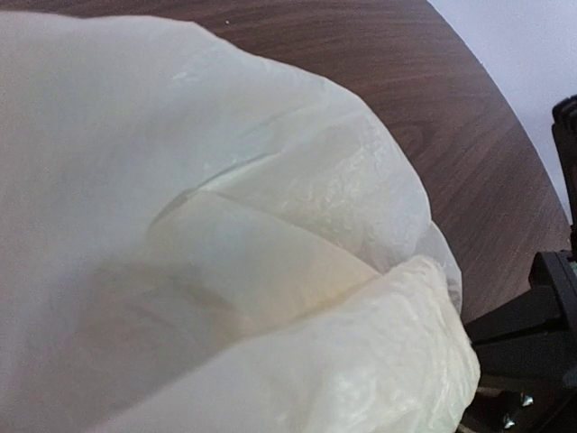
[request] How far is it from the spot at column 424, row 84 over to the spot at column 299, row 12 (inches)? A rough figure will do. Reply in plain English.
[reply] Approximately 5 in.
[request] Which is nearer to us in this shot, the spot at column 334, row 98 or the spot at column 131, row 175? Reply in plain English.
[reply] The closer one is the spot at column 131, row 175.
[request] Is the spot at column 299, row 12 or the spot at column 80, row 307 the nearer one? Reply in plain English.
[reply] It's the spot at column 80, row 307.
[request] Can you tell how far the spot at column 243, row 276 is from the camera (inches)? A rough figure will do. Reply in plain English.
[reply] I'd estimate 5 in.
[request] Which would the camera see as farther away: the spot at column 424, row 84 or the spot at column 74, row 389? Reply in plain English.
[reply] Probably the spot at column 424, row 84.
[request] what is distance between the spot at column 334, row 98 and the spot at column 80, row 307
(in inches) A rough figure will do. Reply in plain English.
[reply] About 7 in apart.
